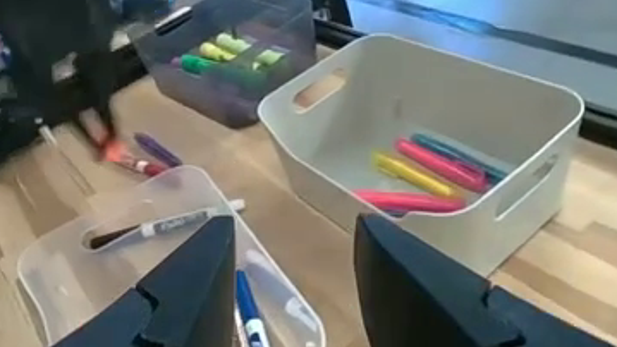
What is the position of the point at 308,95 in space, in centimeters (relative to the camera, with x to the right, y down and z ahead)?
(-0.1, -6.9, 48.5)

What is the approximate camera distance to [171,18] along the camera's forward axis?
2.151 feet

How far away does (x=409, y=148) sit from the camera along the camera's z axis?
466mm

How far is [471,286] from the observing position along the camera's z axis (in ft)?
0.255

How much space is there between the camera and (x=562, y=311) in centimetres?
34.4

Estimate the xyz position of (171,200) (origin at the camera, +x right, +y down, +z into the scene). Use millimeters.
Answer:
(-125, 24, 495)

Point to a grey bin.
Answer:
[186,73]

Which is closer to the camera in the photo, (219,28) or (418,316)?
(418,316)

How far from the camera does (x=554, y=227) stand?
39.0cm

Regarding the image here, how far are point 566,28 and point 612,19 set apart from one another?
15.4 centimetres

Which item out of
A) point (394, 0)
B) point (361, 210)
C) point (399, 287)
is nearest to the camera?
point (399, 287)

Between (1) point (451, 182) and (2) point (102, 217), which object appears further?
(2) point (102, 217)

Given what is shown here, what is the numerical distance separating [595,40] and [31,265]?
2080mm

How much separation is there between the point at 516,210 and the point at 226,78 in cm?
29.9

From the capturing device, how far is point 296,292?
0.385 meters

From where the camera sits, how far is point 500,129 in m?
0.422

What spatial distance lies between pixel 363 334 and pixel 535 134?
18.0 cm

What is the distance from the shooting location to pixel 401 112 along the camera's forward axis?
49.6cm
